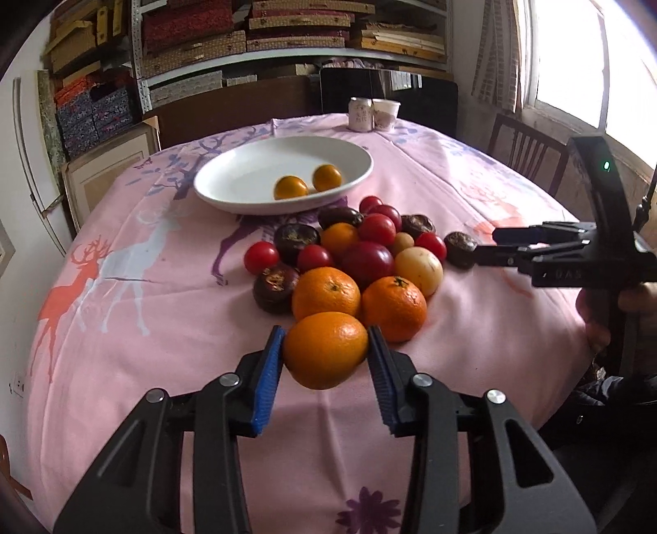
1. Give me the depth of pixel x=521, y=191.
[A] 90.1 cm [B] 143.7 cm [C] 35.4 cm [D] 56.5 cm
C
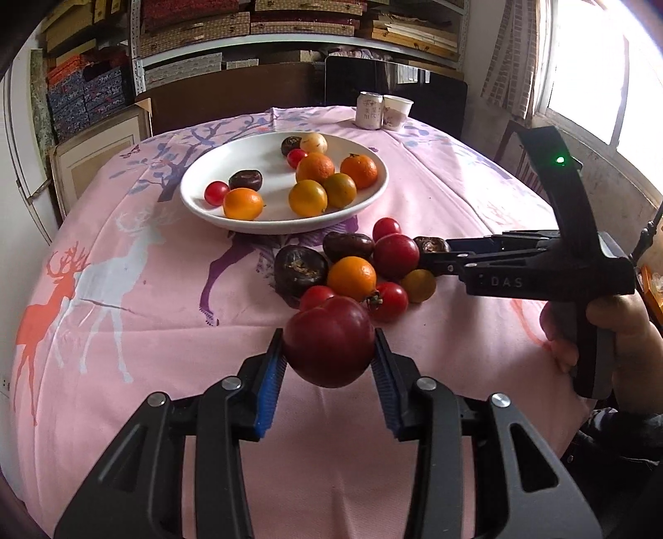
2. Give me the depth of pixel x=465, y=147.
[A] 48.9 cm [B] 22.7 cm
A
